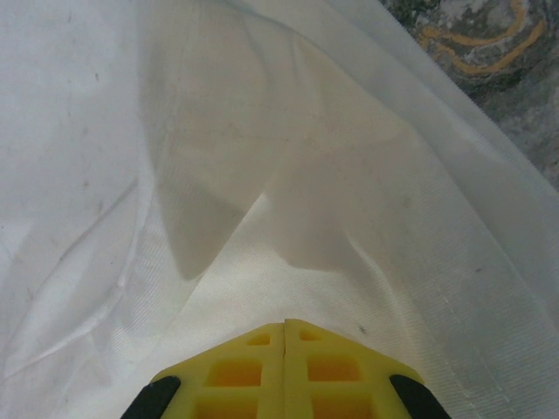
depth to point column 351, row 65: 9 centimetres.
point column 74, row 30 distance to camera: 13 centimetres.
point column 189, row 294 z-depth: 13 centimetres.
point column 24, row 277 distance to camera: 19 centimetres.
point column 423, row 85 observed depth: 8 centimetres.
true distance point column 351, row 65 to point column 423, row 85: 2 centimetres.
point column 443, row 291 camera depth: 9 centimetres.
